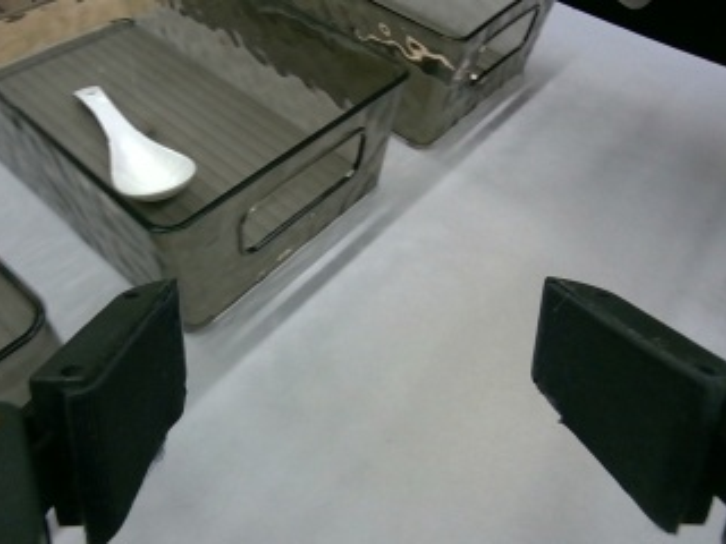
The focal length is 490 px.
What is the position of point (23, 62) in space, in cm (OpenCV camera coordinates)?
(-23.6, -14.6, 32.1)

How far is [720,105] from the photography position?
410mm

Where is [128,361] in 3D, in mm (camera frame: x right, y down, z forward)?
(-35, 13, 70)

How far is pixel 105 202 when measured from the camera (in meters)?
0.181

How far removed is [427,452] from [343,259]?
10.6cm

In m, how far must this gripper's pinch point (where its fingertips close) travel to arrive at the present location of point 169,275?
0.107

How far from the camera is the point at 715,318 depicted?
280 millimetres

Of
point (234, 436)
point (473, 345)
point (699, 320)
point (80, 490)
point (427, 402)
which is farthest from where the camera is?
point (699, 320)

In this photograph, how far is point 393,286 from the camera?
260mm

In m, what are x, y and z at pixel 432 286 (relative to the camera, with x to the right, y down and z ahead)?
(0.036, 0.008, 0.264)

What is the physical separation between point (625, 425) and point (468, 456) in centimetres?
14.3

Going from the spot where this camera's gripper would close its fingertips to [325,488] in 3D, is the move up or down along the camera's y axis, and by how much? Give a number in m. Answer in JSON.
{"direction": "down", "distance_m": 0.080}

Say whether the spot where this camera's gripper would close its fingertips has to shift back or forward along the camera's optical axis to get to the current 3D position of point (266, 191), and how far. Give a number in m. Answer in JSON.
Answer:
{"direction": "forward", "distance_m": 0.086}

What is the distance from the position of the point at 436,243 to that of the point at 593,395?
19.9 cm

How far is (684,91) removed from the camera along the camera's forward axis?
1.361 feet

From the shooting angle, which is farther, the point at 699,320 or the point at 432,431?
the point at 699,320

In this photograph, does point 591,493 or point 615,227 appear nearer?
point 591,493

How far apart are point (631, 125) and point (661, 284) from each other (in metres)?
0.148

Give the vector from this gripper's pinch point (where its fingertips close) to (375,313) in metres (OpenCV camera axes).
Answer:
(0.006, 0.014, 0.135)

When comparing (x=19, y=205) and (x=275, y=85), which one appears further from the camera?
(x=275, y=85)

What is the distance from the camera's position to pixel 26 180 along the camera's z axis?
0.253 m

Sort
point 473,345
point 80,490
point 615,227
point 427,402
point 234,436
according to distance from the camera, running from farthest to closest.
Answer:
1. point 615,227
2. point 473,345
3. point 427,402
4. point 234,436
5. point 80,490

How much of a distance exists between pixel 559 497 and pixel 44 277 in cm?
25.6

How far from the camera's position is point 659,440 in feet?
0.246

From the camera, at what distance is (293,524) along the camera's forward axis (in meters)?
0.187

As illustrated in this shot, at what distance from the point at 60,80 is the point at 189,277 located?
8.90 inches

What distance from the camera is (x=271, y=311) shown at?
24.0cm
